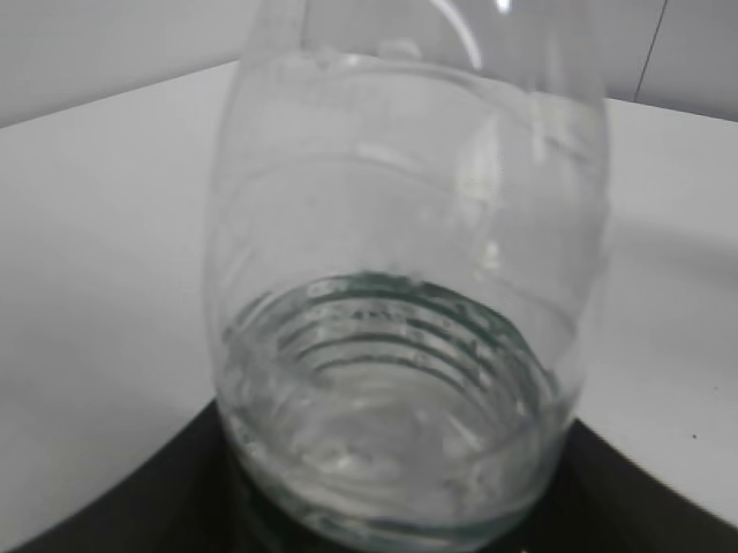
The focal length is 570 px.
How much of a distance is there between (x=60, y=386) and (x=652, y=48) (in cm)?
54.7

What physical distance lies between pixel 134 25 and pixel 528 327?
1.369 feet

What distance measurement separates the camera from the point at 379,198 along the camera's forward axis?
12.53 inches

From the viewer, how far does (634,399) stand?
0.655 feet

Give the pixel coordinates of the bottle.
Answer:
(404,288)

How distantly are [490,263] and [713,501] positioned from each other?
136 mm

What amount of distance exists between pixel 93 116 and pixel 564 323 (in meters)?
0.35

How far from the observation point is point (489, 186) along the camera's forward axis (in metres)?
0.34

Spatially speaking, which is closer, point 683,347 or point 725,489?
point 725,489

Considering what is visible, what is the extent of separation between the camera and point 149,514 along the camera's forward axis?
0.07m

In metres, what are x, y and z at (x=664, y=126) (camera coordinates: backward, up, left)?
(-0.467, 0.107, -0.241)

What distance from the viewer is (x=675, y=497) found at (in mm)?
77

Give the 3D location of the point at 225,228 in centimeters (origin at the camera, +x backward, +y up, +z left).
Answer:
(-29.0, 1.5, 7.3)

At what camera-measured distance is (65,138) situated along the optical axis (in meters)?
0.37

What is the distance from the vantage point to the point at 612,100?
51.5cm

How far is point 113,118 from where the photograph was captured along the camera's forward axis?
0.41 metres

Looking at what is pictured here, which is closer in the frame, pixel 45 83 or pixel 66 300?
pixel 66 300

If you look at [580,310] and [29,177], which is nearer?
[580,310]
